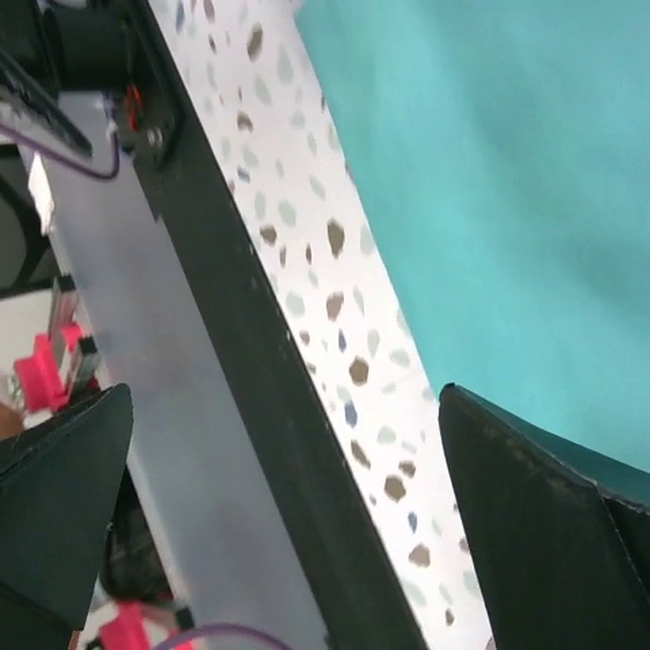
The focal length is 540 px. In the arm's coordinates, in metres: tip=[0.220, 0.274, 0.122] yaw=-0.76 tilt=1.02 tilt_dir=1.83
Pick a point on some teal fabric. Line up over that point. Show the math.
Teal fabric: pixel (527, 138)
Spot straight below the gripper: (501, 318)
Error right in the image ≈ -0.005 m (measured parallel to the ground, though from here the point appears right of the landing spot)
Error up in the image ≈ 0.064 m
Image right, in the arm's axes = (cos(yaw), sin(yaw)) = (cos(-0.76), sin(-0.76)) = (0.725, -0.689)
Image up, in the arm's axes = (-sin(yaw), cos(yaw)) = (0.689, 0.725)
Move = error right * image right + error up * image up = -0.005 * (0.725, -0.689) + 0.064 * (0.689, 0.725) = (0.040, 0.050) m
Target = tip + move = (0.220, 0.274) + (0.040, 0.050) = (0.260, 0.324) m
Distance to move = sqrt(0.040^2 + 0.050^2) = 0.064 m
Lined up to begin with (within 0.02 m)? 0.064 >= 0.02, so no
